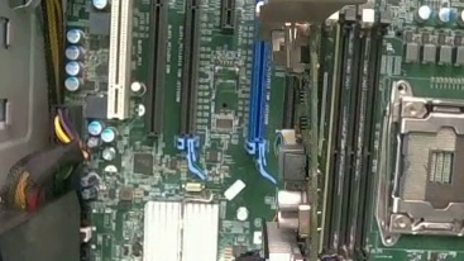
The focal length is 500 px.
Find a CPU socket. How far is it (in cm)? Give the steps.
Pixel: (441, 146)
Edge pixels: (435, 235), (443, 100)
Apparent size = sqrt((443 - 435)**2 + (235 - 100)**2) = 135 px
True size ~ 8.4 cm
Depth = focal length * true size / apparent size = 500 * 8.4 / 135 = 31.1 cm
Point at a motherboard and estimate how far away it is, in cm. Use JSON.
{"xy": [377, 114], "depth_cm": 30.3}
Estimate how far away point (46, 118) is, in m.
0.286
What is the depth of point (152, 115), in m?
0.294
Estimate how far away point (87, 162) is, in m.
0.297
